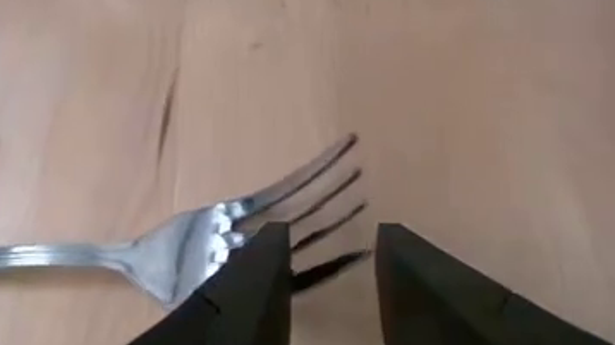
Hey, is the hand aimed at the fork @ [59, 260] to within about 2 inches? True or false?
False

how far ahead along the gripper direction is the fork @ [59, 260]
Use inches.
1.4 inches

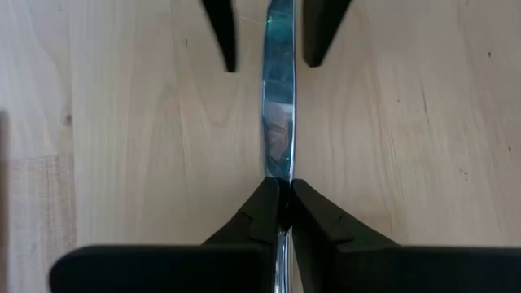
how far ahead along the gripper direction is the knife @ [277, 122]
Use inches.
0.4 inches

